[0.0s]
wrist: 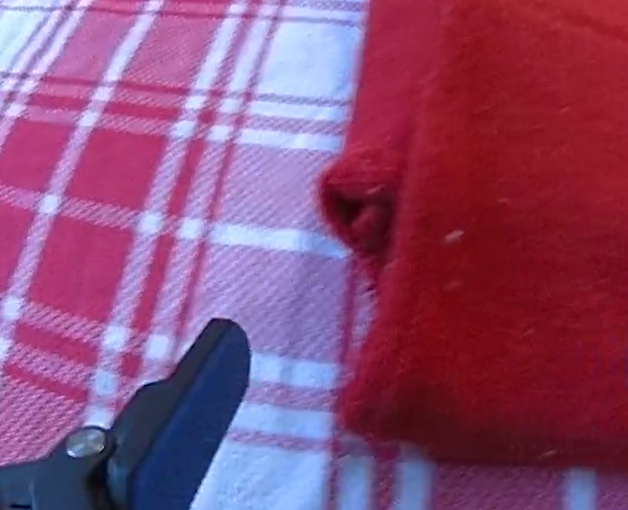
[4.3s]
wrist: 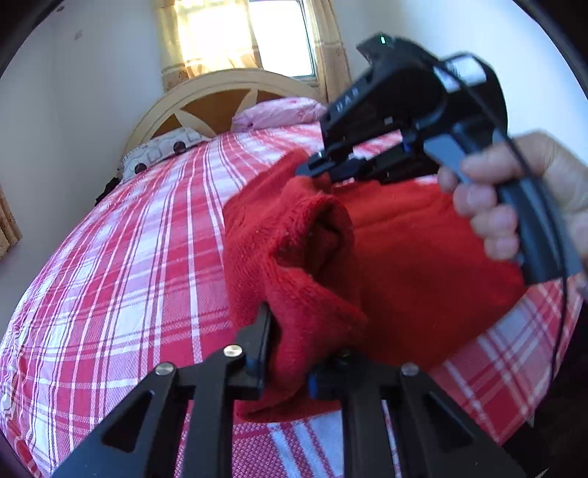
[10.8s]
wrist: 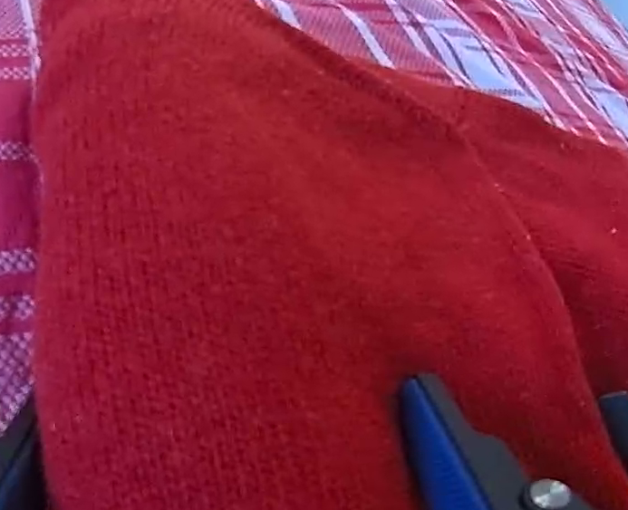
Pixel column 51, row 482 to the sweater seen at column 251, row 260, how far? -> I get 5.3 centimeters.
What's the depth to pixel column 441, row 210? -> The depth is 14.2 centimeters.
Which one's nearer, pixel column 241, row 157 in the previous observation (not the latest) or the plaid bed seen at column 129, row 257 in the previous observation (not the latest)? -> The plaid bed seen at column 129, row 257 in the previous observation (not the latest) is the nearer one.
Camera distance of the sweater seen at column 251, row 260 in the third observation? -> 10.1 centimeters, roughly.
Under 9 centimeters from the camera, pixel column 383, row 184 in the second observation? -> No
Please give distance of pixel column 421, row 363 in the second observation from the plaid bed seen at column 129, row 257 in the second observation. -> That's roughly 39.9 centimeters.
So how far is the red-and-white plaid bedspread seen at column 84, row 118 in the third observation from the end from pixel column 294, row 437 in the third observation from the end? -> Looks like 13.8 centimeters.
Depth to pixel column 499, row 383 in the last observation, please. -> About 11.7 centimeters from the camera.
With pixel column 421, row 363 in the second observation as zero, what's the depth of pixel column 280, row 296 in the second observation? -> My estimate is -3.2 centimeters.
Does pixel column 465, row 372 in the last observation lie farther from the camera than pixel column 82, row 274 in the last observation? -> Yes
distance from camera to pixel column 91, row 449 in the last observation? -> 7.8 centimeters or so.
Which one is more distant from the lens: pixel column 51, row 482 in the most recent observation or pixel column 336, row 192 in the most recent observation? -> Pixel column 336, row 192 in the most recent observation is deeper.
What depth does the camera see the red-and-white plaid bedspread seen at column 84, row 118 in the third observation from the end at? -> It's 19.7 centimeters away.
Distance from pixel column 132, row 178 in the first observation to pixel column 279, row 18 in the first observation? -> Looks like 9.2 centimeters.
